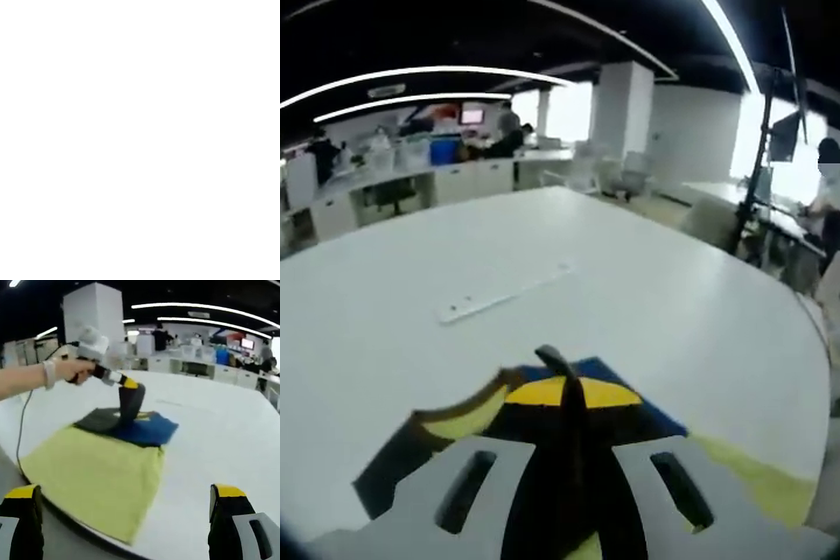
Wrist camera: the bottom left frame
### Distance of point column 180, row 508 from the lens?
231 millimetres

### What depth would a depth sensor at the camera report for the yellow template sheet near column 100, row 474?
305 millimetres

### Let me know the depth of point column 129, row 516.
220 millimetres

### Work out how far the white table near column 231, row 443 is from the camera's viewpoint.
392 millimetres

